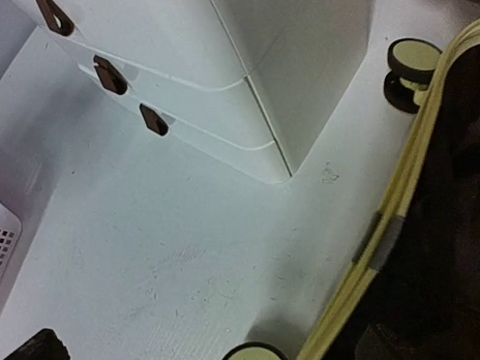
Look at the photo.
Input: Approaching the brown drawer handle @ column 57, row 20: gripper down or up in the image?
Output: up
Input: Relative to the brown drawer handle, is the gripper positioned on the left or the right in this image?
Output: right
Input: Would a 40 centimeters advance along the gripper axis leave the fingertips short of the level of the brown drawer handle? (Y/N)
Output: N
